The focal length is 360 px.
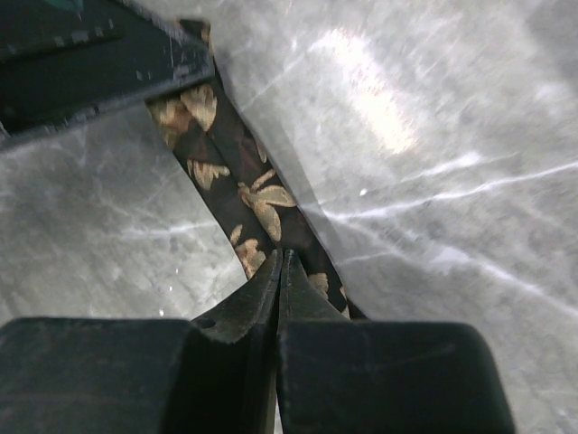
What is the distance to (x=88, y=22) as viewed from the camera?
116 mm

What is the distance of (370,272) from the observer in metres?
0.17

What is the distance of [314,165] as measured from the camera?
16.6cm

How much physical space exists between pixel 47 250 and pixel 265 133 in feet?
0.49

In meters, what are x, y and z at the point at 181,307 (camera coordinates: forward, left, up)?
(0.190, 0.062, -0.050)

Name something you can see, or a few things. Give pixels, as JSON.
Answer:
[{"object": "tie", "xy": [244, 172]}]

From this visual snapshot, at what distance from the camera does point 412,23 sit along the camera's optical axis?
0.15m

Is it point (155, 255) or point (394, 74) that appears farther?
point (155, 255)

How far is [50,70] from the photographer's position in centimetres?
11.1

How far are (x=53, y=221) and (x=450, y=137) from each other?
0.22 meters

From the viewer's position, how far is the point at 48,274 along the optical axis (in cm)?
20.8

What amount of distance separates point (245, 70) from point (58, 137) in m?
0.12

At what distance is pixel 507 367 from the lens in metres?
0.16

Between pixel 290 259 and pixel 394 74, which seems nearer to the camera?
pixel 290 259

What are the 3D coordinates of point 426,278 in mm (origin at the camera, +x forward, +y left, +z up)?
(161, -59, -29)

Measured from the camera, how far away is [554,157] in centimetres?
14.4

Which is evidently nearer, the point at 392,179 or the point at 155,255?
the point at 392,179

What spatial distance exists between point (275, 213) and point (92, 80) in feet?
0.27
